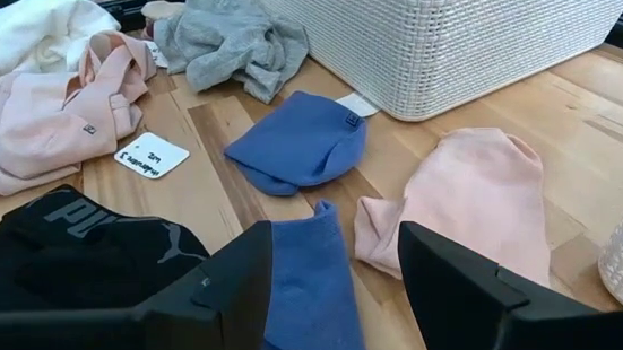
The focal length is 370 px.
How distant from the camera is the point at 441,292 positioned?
81mm

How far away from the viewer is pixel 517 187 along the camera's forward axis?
0.734ft

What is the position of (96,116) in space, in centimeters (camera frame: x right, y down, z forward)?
(-16.6, -4.5, 28.0)

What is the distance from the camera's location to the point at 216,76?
328mm

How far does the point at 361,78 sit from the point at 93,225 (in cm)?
22.7

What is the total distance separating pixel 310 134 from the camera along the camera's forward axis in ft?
0.872

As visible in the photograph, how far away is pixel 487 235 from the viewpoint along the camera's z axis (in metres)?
0.194

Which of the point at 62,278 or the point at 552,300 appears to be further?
the point at 62,278

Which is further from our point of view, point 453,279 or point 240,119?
point 240,119

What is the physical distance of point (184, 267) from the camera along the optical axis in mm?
172

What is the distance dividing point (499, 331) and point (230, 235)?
0.588 feet

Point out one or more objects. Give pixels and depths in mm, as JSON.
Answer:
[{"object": "blue sock", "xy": [313, 280], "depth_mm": 183}]

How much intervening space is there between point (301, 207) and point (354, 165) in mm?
52

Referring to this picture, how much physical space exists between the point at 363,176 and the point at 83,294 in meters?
0.173

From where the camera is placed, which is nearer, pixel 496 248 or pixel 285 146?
pixel 496 248

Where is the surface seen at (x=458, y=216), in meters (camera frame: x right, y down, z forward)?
(0.081, 0.023, 0.201)

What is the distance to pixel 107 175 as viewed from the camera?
0.876 feet

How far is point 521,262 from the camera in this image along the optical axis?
0.580ft
